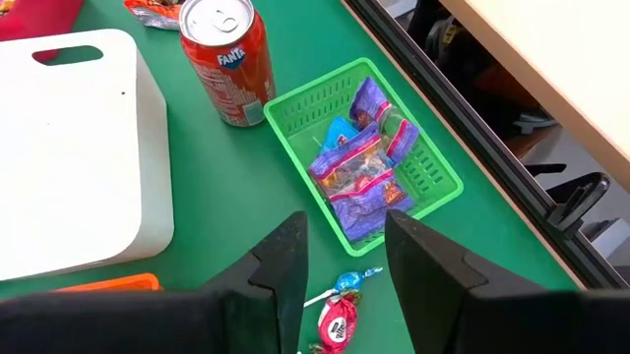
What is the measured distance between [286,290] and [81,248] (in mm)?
213

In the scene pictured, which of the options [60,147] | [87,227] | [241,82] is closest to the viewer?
[241,82]

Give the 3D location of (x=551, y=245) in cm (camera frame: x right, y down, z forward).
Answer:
(23.1, 6.6, 30.7)

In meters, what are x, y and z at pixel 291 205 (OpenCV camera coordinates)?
(-0.020, 0.027, 0.312)

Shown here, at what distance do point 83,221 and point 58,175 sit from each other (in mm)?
57

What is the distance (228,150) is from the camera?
32.9cm

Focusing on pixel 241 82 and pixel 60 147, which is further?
pixel 60 147

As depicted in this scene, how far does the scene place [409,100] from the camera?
1.165 ft

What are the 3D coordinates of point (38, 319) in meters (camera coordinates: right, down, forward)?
(-0.030, 0.016, 0.035)

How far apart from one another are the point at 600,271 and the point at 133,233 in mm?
390

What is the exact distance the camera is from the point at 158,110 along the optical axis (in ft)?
1.01

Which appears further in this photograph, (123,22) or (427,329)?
(123,22)

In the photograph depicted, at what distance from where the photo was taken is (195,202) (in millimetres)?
311

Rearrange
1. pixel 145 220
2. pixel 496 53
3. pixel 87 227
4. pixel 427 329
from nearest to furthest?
pixel 427 329 < pixel 145 220 < pixel 87 227 < pixel 496 53

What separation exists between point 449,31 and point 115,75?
846mm

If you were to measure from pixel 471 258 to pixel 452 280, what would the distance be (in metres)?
0.01

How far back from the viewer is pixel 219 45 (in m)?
0.22

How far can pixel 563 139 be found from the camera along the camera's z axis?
974mm

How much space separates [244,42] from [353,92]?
0.13 meters

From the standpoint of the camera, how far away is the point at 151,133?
27.4 centimetres

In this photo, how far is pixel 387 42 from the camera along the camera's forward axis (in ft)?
1.22

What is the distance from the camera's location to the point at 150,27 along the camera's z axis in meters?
0.38

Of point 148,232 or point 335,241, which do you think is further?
point 335,241
